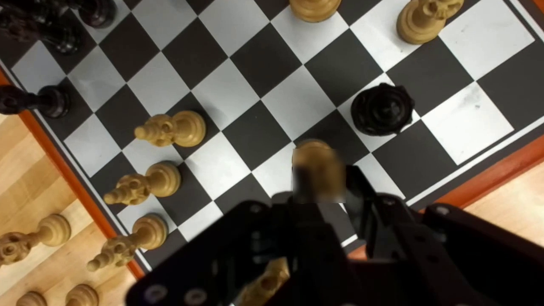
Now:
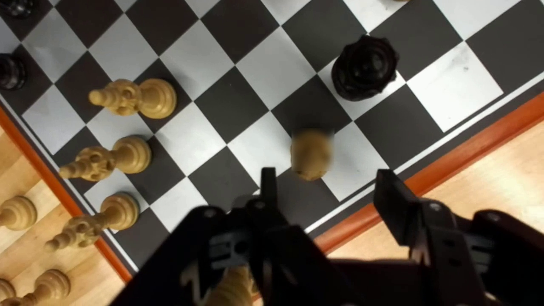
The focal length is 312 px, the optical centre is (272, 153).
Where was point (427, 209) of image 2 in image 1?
on the gripper
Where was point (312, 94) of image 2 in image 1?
[332, 127]
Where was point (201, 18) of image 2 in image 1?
[230, 56]
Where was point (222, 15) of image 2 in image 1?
[249, 54]
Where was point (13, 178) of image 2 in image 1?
[51, 197]
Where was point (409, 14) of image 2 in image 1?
[423, 56]
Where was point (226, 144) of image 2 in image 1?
[250, 171]
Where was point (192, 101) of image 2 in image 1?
[220, 131]
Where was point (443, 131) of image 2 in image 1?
[457, 164]
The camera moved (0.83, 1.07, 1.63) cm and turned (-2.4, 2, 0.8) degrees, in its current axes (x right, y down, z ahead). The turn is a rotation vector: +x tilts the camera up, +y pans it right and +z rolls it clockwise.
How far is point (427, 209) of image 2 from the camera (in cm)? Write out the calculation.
Same point in image 1: it moves with the camera, so can't triangulate
Depth by eye: about 12.2 cm
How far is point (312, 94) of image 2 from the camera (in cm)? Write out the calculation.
Same point in image 1: (332, 127)
Lens distortion: small
Corrected for the turn = (332, 127) rotated by (2.4, -2, -0.8) degrees = (321, 113)
Parallax in y = 113 - 94 = 19 px
Pixels from centre = 113 - 153 = -40 px
Depth = (focal length * move down - pixels from centre * move ahead) / parallax = (312 * 1.07 - (-40) * 1.63) / 19 = (333.84 - (-65.2)) / 19 = 399.04 / 19 = 21.0 cm
